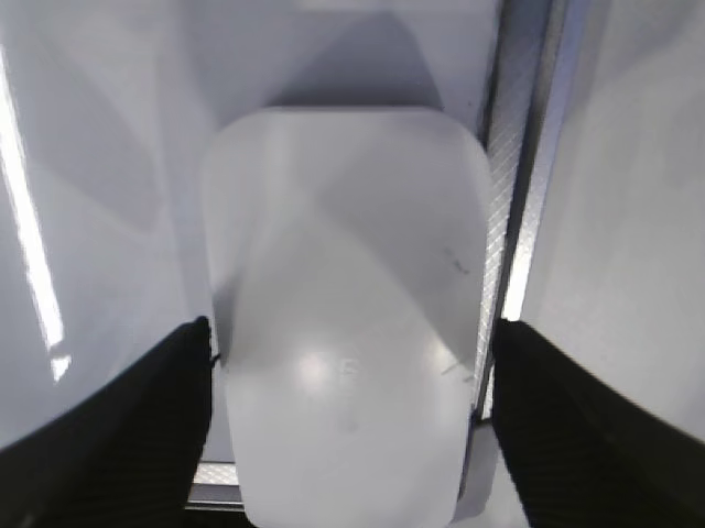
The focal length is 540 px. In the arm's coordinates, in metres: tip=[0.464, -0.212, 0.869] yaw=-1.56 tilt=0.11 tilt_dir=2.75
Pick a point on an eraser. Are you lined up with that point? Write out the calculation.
Eraser: at (346, 308)
Spot straight below the gripper: (350, 339)
Offset right in the picture ≈ -0.001 m
Offset up in the picture ≈ 0.008 m
Picture right, in the arm's axes = (cos(yaw), sin(yaw)) = (cos(-1.56), sin(-1.56)) = (0.011, -1.000)
Picture up, in the arm's axes = (-sin(yaw), cos(yaw)) = (1.000, 0.011)
Move = offset right * picture right + offset up * picture up = -0.001 * (0.011, -1.000) + 0.008 * (1.000, 0.011) = (0.008, 0.001) m
New position = tip + move = (0.464, -0.212) + (0.008, 0.001) = (0.472, -0.211) m
Length of the move = sqrt(0.008^2 + 0.001^2) = 0.008 m
Lined up (within 0.02 m)? 0.008 < 0.02, so yes
